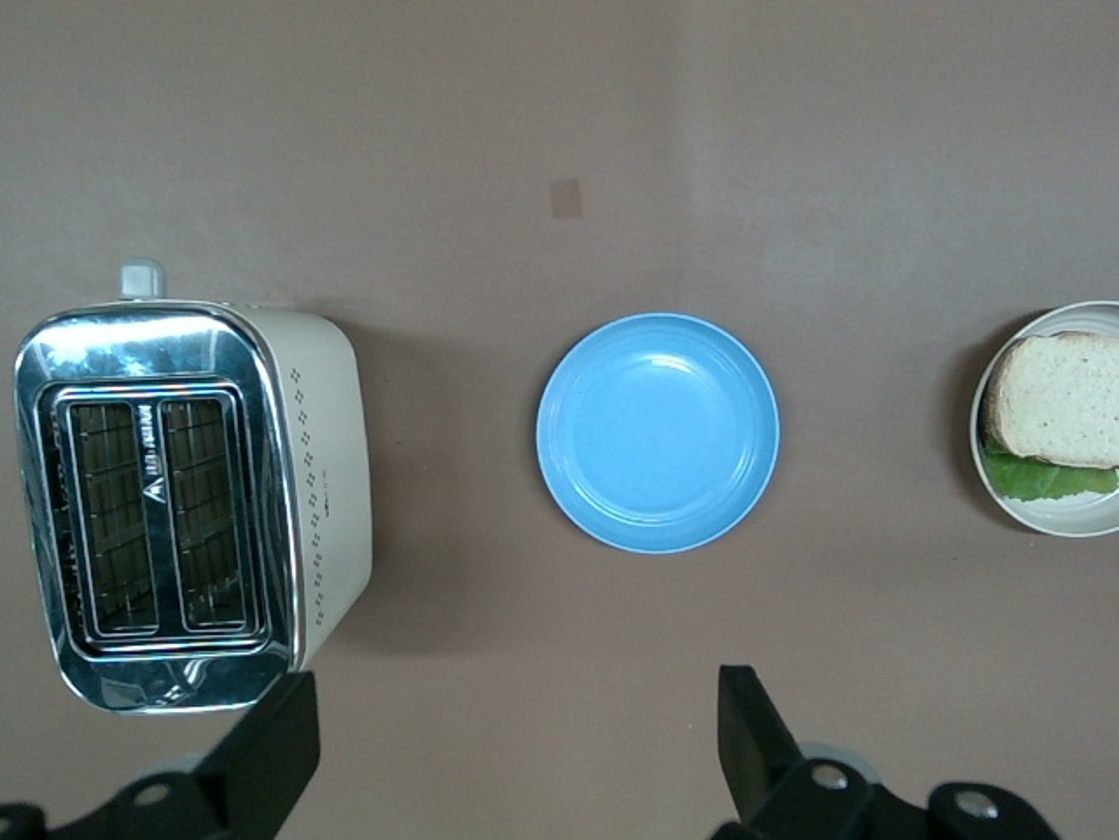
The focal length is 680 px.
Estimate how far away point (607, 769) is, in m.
0.616
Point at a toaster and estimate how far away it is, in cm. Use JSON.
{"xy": [193, 429], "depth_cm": 40.2}
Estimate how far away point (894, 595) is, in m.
0.599
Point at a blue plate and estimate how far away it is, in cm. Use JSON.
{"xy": [658, 429], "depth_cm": 56.9}
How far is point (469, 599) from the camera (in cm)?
59.2
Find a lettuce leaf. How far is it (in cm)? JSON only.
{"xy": [1023, 480], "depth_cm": 56.3}
